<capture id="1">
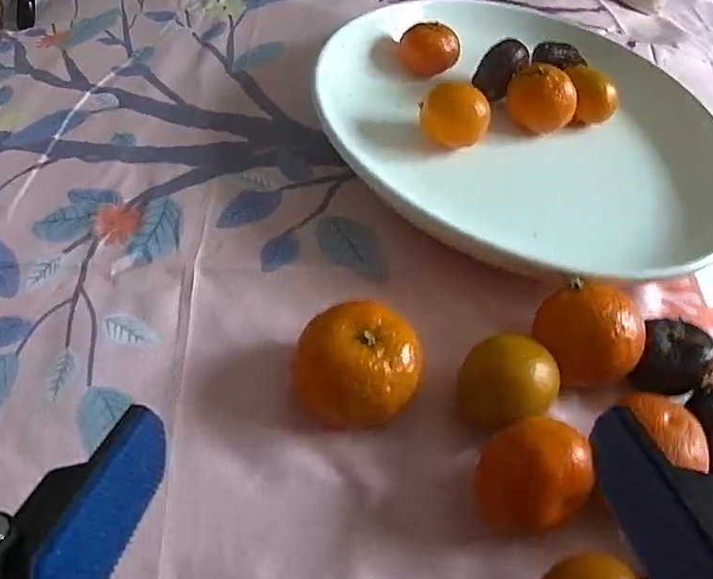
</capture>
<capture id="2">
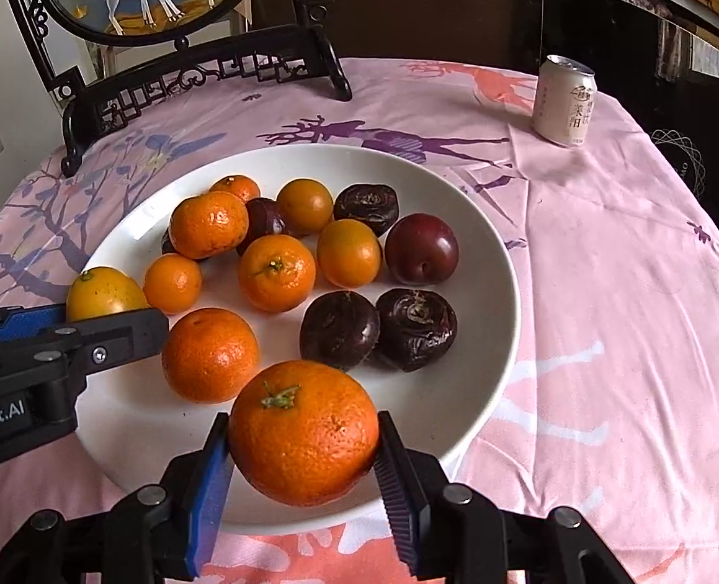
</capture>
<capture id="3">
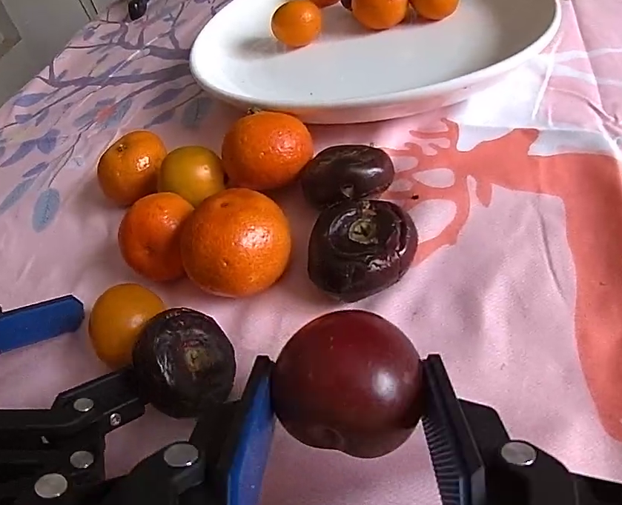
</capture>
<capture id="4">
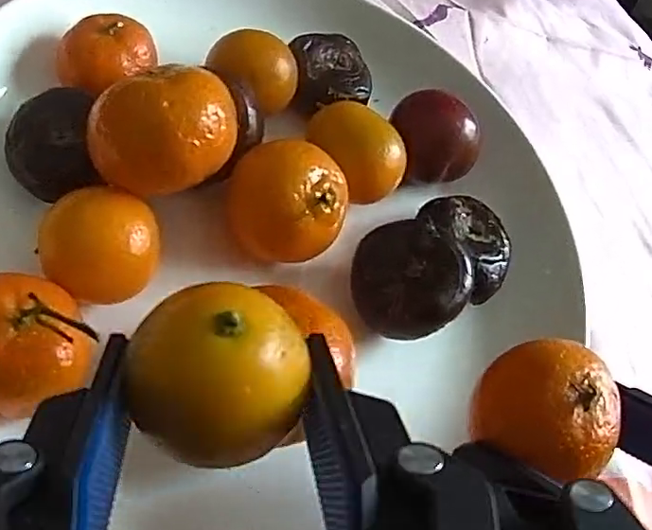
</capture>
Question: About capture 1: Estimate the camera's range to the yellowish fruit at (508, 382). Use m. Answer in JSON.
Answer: {"answer_m": 0.189}

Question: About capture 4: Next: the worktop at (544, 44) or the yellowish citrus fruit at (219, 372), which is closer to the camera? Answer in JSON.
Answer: {"answer": "yellowish citrus fruit"}

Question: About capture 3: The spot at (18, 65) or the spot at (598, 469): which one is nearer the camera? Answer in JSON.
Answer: {"answer": "spot at (598, 469)"}

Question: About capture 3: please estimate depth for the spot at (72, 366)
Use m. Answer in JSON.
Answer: {"answer_m": 0.194}

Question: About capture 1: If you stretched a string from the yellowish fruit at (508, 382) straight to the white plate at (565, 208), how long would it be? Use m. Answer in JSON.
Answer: {"answer_m": 0.131}

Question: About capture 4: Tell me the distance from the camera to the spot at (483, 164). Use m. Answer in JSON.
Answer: {"answer_m": 0.249}

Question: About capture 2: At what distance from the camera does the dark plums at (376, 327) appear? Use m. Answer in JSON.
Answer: {"answer_m": 0.163}

